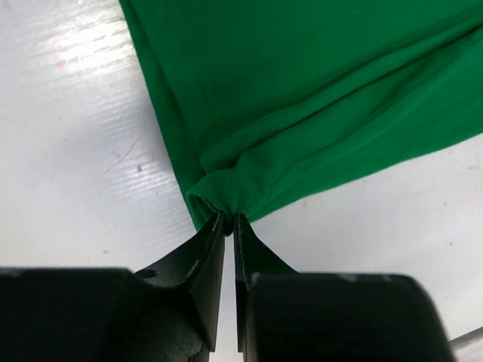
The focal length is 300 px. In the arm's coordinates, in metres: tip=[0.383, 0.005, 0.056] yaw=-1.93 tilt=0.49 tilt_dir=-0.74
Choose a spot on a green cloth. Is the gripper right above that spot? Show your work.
Green cloth: at (285, 101)
Spot straight below the gripper: (225, 206)
Offset right in the image ≈ 0.040 m
Offset up in the image ≈ 0.050 m
Image right, in the arm's axes = (cos(yaw), sin(yaw)) = (cos(-1.93), sin(-1.93)) = (-0.352, -0.936)
Image up, in the arm's axes = (-sin(yaw), cos(yaw)) = (0.936, -0.352)
Move = offset right * image right + offset up * image up = 0.040 * (-0.352, -0.936) + 0.050 * (0.936, -0.352) = (0.033, -0.055) m
Goal = tip + move = (0.383, 0.005) + (0.033, -0.055) = (0.416, -0.050) m
Length of the move = sqrt(0.033^2 + (-0.055)^2) = 0.064 m
Lined up (within 0.02 m)? 0.064 >= 0.02, so no
